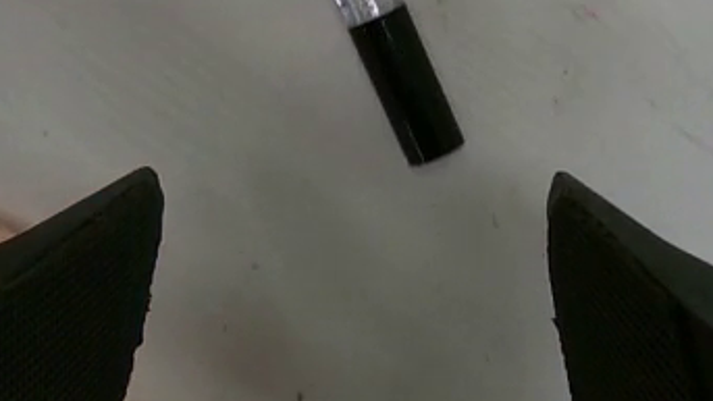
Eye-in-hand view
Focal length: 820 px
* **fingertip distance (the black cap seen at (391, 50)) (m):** 0.041
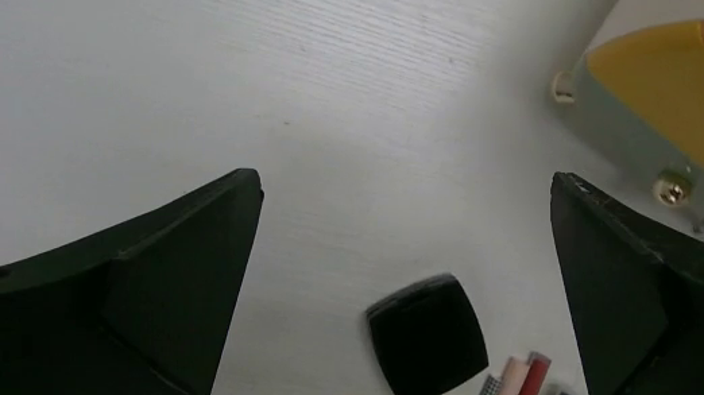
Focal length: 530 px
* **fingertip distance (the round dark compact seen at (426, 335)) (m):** 0.216
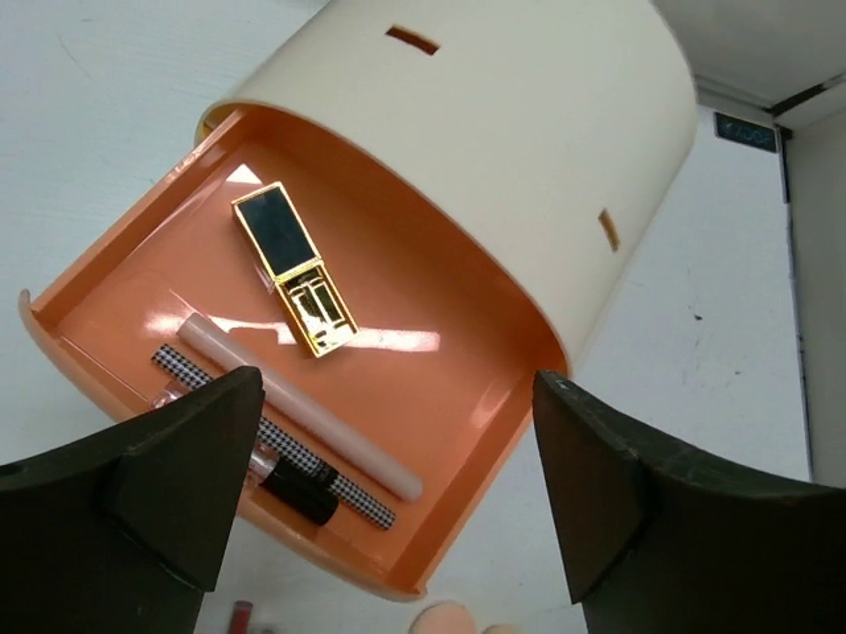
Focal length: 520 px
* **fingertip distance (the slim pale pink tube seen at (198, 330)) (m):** 0.110
